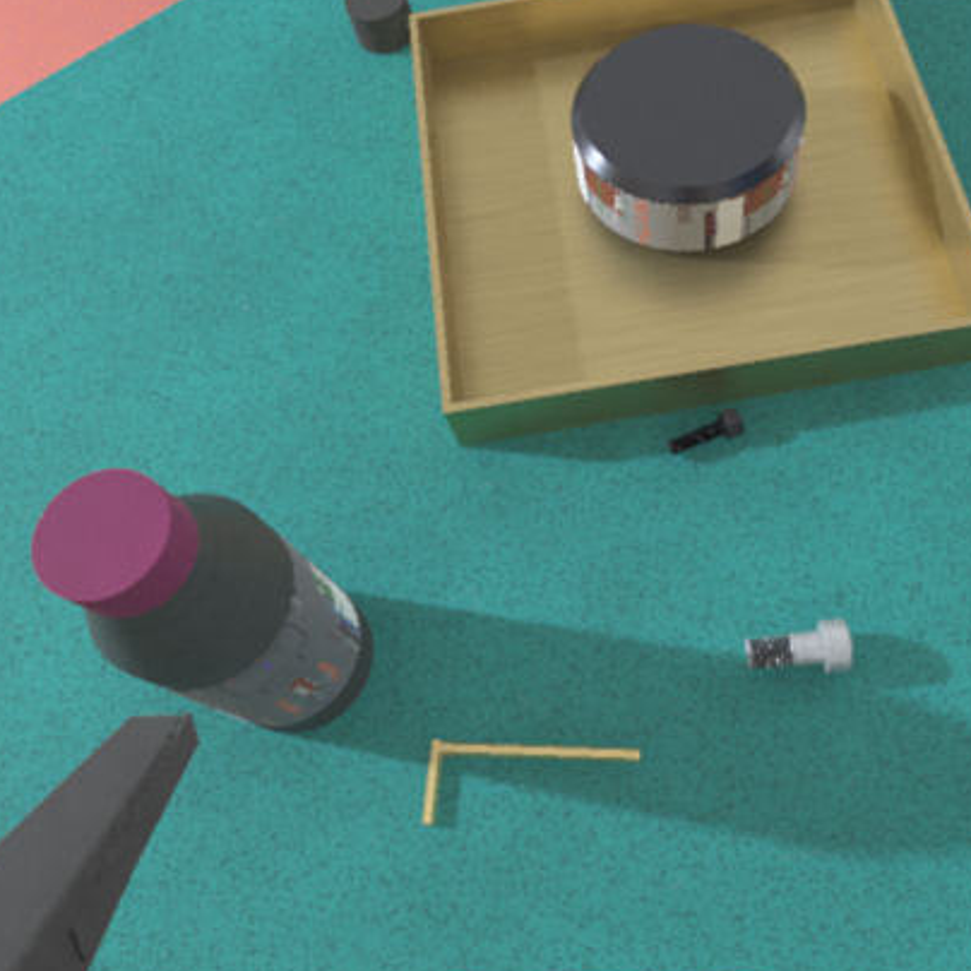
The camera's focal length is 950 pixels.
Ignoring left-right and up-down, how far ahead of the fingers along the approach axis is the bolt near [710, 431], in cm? 20.5 cm
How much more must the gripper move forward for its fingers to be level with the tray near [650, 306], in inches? 9.9 in
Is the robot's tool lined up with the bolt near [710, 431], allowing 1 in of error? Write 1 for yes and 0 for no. 0
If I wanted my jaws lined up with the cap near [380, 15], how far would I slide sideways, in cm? 9.7 cm to the left
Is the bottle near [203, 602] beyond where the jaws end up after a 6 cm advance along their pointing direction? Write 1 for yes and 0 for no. 1
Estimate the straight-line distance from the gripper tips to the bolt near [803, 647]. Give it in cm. 18.3 cm
